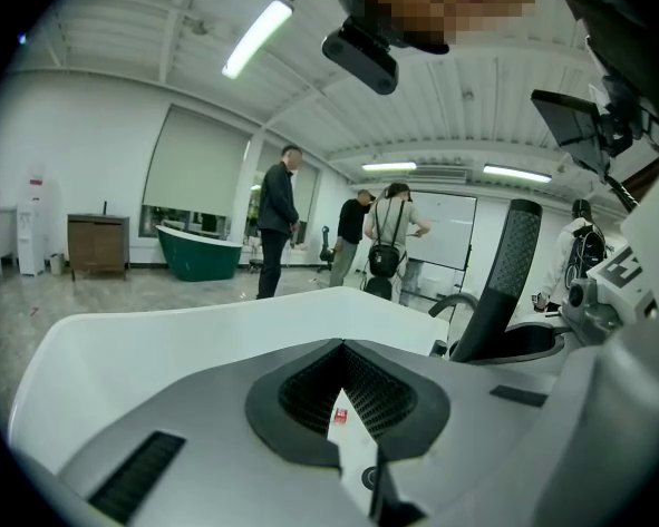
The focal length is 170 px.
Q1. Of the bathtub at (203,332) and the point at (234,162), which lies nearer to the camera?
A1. The bathtub at (203,332)

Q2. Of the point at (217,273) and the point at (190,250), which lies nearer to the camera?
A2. The point at (190,250)

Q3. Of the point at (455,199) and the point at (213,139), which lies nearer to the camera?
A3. The point at (455,199)

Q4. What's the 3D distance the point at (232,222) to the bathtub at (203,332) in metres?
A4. Approx. 2.79 m

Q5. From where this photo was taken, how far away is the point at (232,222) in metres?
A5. Approx. 2.75 m

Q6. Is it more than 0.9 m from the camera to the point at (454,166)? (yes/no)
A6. Yes

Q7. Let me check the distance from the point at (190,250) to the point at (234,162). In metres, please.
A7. Approx. 1.79 m

